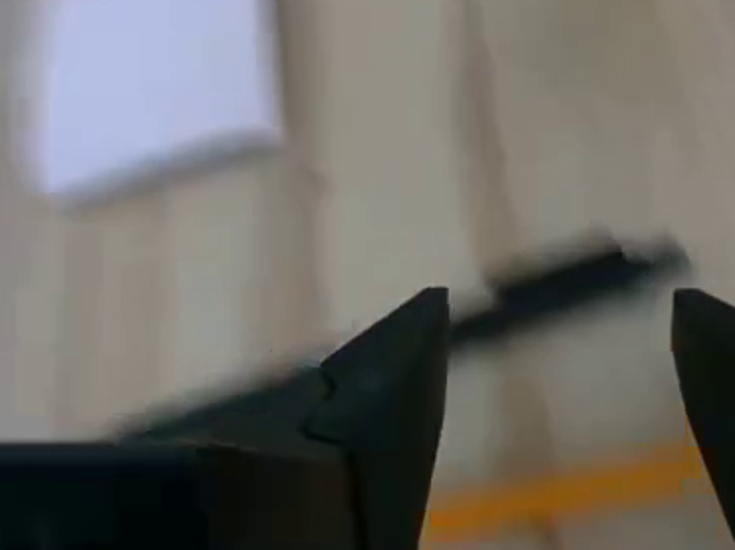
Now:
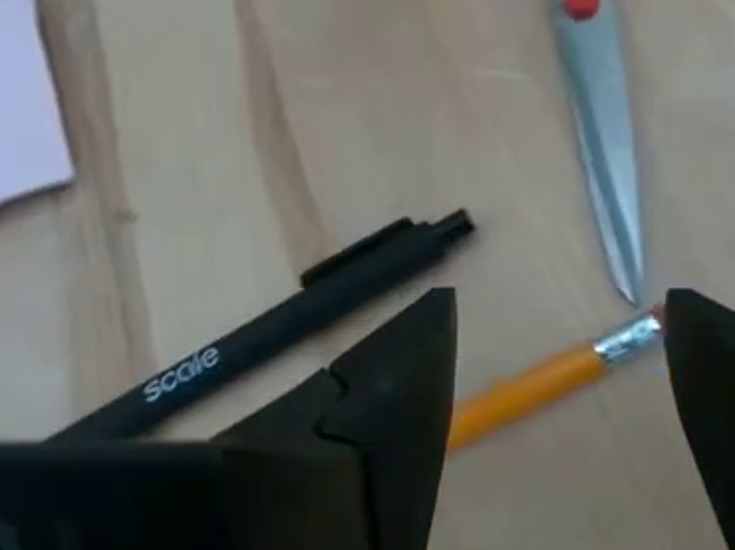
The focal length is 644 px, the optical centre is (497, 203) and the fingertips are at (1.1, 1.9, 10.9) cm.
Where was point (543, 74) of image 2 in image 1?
out of view
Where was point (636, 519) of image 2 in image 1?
out of view
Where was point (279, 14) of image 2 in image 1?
out of view
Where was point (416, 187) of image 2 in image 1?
[623, 203]
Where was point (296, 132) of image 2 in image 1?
[502, 127]
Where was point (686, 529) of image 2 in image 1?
out of view
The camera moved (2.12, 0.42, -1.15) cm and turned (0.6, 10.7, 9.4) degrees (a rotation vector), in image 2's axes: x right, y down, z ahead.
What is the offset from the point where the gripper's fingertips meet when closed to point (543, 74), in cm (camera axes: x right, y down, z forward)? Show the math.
Match in image 1: out of view, so can't triangulate
Depth by eye ~ 16.7 cm
Right of the camera = (x - centre x) * depth / focal length = (543 - 497) * 16.7 / 644 = 1.2 cm
Down from the camera = (y - centre y) * depth / focal length = (74 - 203) * 16.7 / 644 = -3.3 cm
From the fingertips = (right, down, depth) - fingertips = (1.2, -3.3, 16.7) - (1.1, 1.9, 10.9) = (0.1, -5.2, 5.8) cm
Between the fingers? no
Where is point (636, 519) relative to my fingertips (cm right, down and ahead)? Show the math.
Match in image 1: out of view, so can't triangulate
Depth by eye ~ 12.8 cm
Right of the camera = (x - centre x) * depth / focal length = (636 - 497) * 12.8 / 644 = 2.8 cm
Down from the camera = (y - centre y) * depth / focal length = (519 - 203) * 12.8 / 644 = 6.3 cm
From the fingertips = (right, down, depth) - fingertips = (2.8, 6.3, 12.8) - (1.1, 1.9, 10.9) = (1.7, 4.4, 1.9) cm
Between the fingers? no
